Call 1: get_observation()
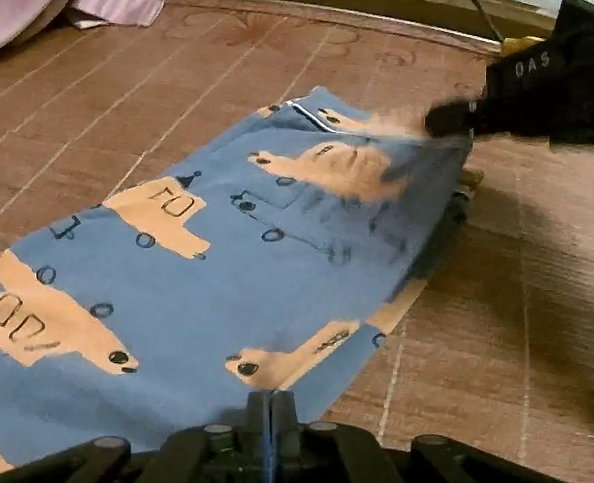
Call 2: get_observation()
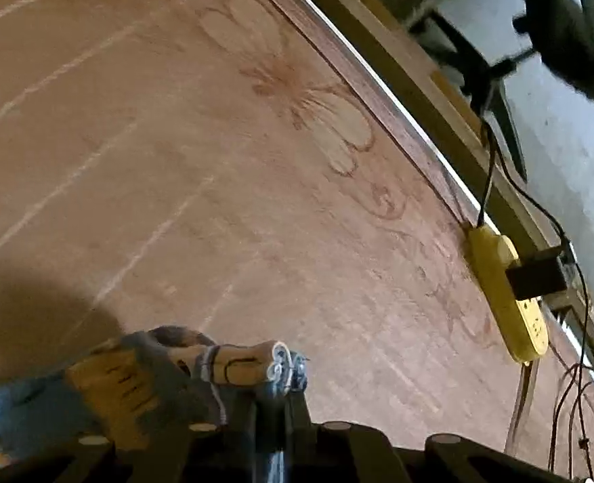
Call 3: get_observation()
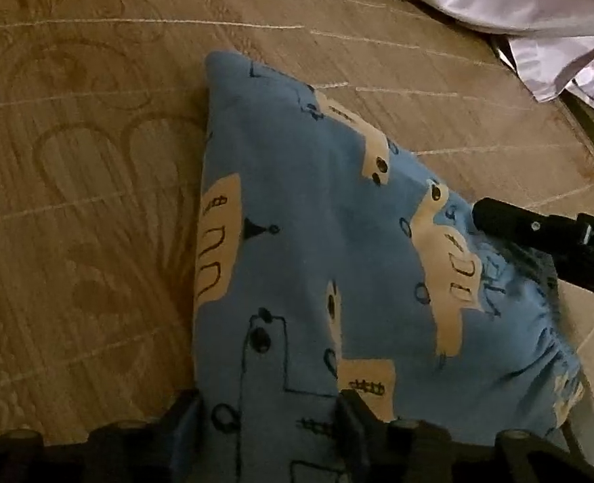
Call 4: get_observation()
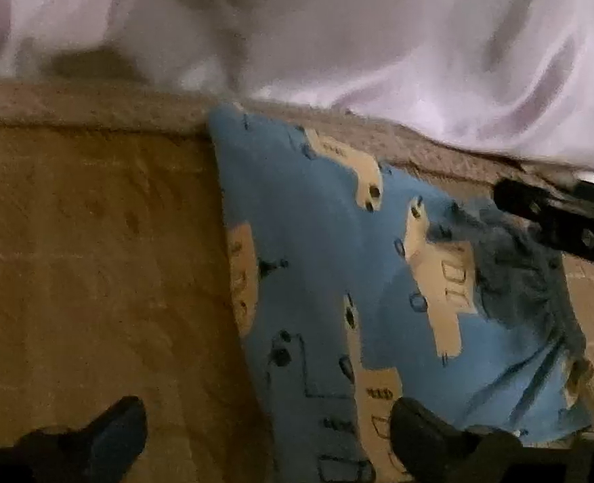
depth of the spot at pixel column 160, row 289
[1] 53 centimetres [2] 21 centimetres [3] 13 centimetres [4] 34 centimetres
[2]
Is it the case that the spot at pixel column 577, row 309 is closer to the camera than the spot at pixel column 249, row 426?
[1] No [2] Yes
[1]
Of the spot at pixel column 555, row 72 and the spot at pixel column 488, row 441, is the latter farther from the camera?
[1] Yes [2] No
[2]
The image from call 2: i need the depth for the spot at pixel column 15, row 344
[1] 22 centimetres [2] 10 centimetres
[1]
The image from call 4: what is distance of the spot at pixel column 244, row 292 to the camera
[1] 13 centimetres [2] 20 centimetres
[2]
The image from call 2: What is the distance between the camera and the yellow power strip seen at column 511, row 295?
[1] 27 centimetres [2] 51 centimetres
[2]
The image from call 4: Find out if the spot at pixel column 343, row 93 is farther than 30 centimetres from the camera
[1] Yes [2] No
[1]
